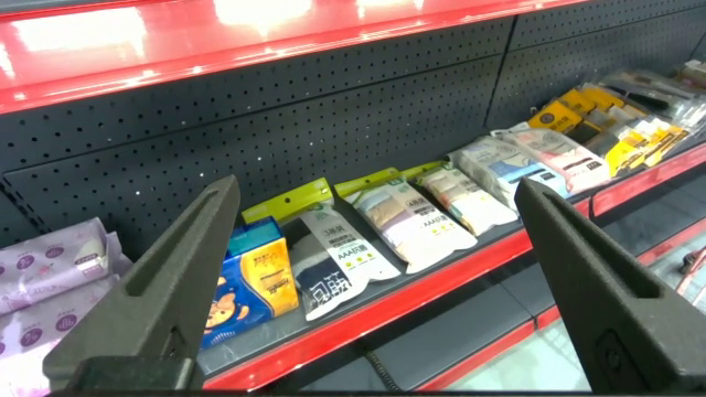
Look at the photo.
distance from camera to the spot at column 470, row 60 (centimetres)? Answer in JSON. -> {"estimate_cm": 70.7}
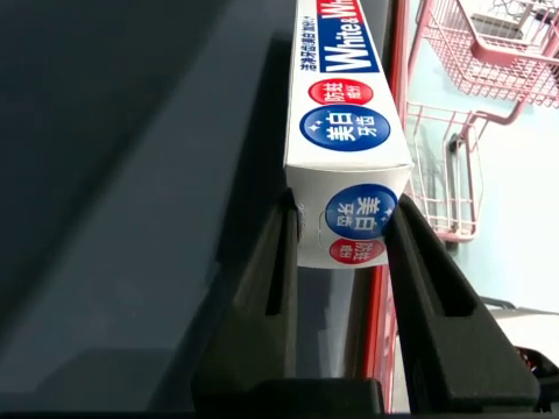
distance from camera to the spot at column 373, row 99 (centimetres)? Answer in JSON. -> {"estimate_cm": 11.8}
